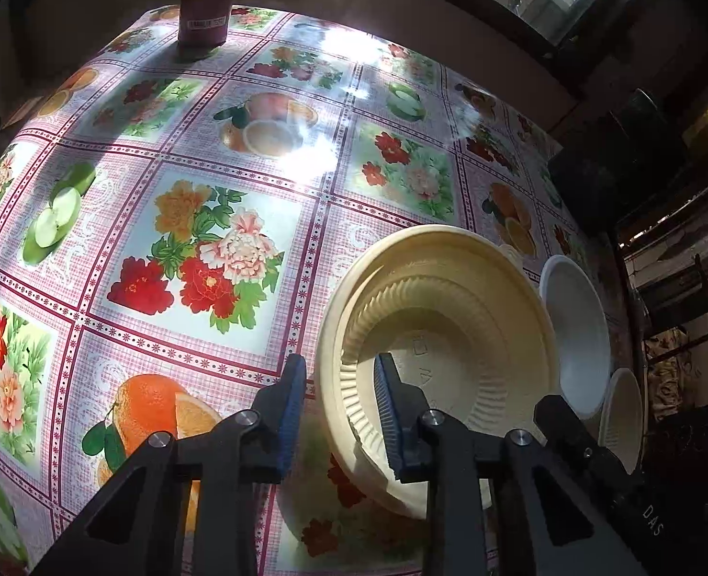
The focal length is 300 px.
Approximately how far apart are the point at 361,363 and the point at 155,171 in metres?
0.180

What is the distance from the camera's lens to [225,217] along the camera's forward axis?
16.1 cm

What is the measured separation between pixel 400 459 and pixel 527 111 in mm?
1366

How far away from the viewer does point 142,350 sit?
0.120 meters

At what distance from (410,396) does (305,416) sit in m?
0.069

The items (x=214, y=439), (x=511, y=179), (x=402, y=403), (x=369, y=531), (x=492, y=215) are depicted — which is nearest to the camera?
(x=214, y=439)

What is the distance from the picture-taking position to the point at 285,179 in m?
0.185

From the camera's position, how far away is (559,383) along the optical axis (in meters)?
0.142

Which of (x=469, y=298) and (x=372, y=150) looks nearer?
(x=469, y=298)

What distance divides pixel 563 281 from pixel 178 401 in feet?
0.930

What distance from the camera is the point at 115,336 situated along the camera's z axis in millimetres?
115

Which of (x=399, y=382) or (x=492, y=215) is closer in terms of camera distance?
(x=399, y=382)

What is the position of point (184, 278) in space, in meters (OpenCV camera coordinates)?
(-0.091, -0.005, 0.140)

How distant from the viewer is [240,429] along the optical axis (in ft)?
0.228

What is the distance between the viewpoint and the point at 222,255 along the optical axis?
15.3 centimetres

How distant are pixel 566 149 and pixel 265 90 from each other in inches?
17.08

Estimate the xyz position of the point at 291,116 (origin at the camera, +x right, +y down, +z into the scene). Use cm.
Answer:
(-5.0, -14.2, 21.1)

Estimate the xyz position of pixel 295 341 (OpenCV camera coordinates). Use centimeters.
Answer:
(-3.0, 2.8, 15.0)

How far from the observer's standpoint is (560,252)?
0.287 meters

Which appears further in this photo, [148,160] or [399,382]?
[148,160]

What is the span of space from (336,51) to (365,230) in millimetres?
276

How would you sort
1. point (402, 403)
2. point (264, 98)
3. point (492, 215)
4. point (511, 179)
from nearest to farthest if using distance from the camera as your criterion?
point (402, 403) < point (264, 98) < point (492, 215) < point (511, 179)

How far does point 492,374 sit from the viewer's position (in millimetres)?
174
